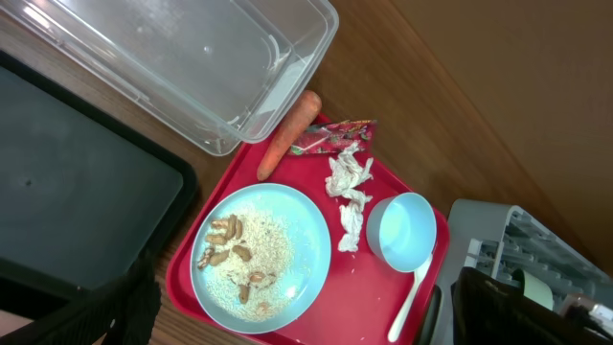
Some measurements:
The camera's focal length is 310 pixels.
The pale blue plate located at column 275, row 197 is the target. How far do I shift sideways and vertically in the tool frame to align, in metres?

0.041 metres to the left, 0.135 metres down

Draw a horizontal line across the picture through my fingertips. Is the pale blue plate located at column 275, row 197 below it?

no

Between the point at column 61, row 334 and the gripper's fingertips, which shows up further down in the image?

the point at column 61, row 334

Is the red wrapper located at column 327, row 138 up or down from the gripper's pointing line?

down

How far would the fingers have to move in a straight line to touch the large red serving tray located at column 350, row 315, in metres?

0.418 metres

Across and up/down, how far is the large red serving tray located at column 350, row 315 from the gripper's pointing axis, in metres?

0.065 metres to the right, 0.326 metres down

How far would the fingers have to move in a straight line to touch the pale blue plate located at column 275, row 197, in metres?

0.312 metres

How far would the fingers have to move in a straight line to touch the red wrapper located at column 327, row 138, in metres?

0.352 metres

